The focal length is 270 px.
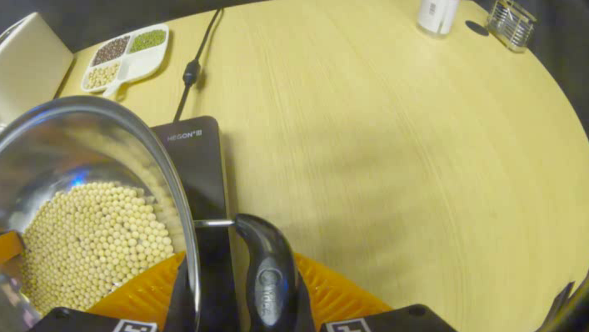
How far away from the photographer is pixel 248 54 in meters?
0.347

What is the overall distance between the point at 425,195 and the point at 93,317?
27.5cm

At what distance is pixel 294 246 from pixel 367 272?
73 millimetres

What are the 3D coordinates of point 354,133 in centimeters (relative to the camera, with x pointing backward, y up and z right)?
(-28.3, 3.9, 6.6)

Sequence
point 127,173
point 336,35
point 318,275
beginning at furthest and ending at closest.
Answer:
1. point 336,35
2. point 127,173
3. point 318,275

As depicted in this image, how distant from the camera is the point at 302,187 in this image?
0.257 m

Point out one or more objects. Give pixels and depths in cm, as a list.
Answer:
- induction cooktop (202, 173): 20.5 cm

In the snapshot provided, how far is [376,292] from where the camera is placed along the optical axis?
20.4 cm

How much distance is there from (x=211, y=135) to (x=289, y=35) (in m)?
0.253

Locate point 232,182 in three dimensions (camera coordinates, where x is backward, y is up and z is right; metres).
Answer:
(-0.260, -0.019, -0.061)

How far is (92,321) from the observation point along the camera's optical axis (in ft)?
0.178

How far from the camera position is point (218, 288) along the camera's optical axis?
16.7 cm

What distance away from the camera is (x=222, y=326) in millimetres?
153

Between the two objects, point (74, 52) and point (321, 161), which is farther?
point (74, 52)

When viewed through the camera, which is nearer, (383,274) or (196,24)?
(383,274)

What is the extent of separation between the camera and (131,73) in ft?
1.022

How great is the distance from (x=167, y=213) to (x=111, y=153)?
0.071m

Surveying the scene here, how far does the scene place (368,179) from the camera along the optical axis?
0.849 ft
